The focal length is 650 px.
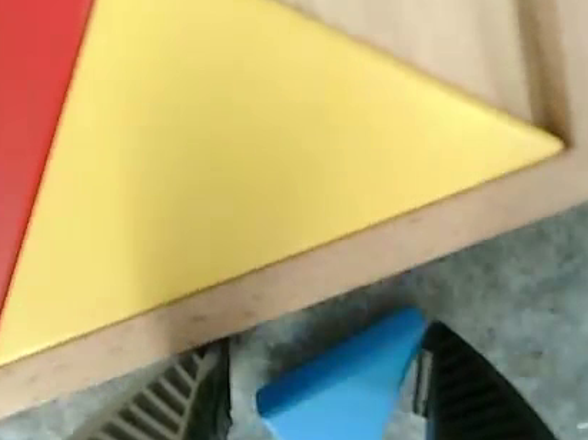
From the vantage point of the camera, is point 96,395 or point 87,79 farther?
point 96,395

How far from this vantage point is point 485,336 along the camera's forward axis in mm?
128

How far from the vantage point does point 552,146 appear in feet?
0.356

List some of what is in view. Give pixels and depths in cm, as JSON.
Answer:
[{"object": "blue triangle", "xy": [344, 407], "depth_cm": 11.8}]

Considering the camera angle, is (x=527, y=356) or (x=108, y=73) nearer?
(x=108, y=73)

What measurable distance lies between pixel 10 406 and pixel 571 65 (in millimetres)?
109

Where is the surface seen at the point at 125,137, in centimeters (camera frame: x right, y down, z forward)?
(-2.5, -1.2, 9.8)

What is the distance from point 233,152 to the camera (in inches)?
3.98

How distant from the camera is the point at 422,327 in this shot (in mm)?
118

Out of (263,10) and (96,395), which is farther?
(96,395)

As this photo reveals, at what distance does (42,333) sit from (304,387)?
47mm

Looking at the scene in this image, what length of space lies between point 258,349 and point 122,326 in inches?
1.10

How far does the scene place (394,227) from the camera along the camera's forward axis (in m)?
0.109

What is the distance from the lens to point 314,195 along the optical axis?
0.346ft

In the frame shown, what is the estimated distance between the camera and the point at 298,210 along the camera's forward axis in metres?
0.106

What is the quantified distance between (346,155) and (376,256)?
1.9cm

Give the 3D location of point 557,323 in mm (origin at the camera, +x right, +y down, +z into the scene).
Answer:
(52, 21, 129)

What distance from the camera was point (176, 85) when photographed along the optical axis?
0.096m
